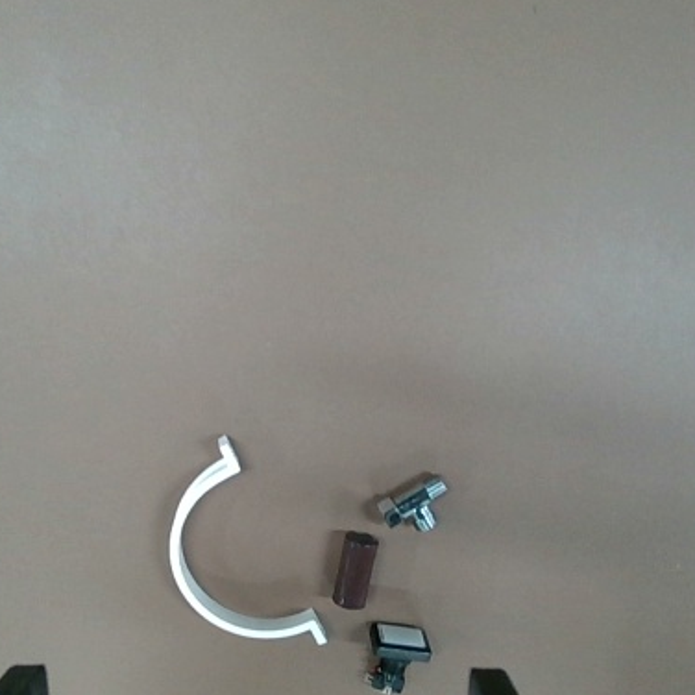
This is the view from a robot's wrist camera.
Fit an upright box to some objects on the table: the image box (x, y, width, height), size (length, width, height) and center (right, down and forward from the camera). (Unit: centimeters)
white curved plastic part: [168, 436, 159, 209], [19.4, 9.4, 2.3], [-10.0, 17.8, 58.4] cm
dark brown cylinder: [333, 532, 46, 78], [6.3, 2.9, 2.5], [0.6, 18.8, 60.0] cm
black electronic component: [366, 623, 67, 72], [6.2, 4.9, 3.1], [4.4, 27.7, 61.3] cm

